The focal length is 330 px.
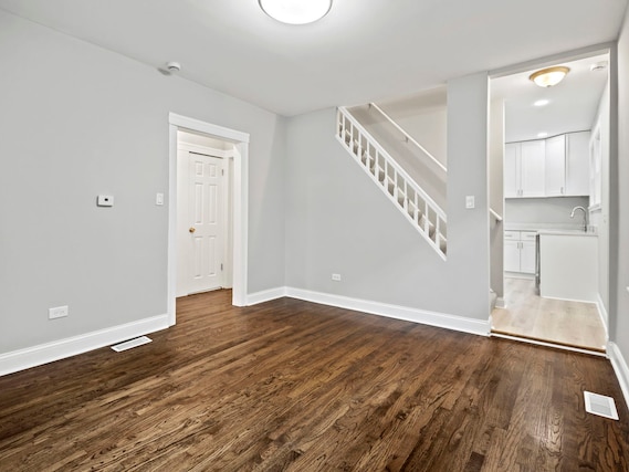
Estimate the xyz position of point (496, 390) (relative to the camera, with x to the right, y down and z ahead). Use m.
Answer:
(1.23, 1.05, 2.27)

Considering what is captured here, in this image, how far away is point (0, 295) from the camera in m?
2.43

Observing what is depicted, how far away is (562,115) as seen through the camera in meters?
4.97

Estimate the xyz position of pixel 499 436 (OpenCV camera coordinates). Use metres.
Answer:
(0.98, 1.07, 1.79)

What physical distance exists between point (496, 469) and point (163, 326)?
3.09 m

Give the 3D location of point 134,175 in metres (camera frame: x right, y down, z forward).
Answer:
(-1.74, -0.59, 3.21)

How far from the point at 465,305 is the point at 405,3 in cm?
280

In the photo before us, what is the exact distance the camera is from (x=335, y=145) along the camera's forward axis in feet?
14.9

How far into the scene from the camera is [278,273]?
4944 mm

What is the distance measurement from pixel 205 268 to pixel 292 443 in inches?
158

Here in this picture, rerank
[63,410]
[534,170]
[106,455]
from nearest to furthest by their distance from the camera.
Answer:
[106,455] < [63,410] < [534,170]

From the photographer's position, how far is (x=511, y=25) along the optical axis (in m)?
2.60

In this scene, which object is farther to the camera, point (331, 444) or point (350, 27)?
point (350, 27)

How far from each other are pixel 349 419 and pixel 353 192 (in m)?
2.96

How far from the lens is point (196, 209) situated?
203 inches

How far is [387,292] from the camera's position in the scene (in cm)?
410

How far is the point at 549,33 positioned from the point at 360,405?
3.18 meters

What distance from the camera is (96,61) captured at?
2.92m

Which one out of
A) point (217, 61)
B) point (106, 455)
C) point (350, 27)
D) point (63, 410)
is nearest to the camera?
point (106, 455)

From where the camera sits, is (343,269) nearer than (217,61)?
No

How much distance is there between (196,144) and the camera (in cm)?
517

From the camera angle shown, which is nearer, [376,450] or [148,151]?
[376,450]

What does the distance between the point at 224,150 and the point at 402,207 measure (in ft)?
10.3
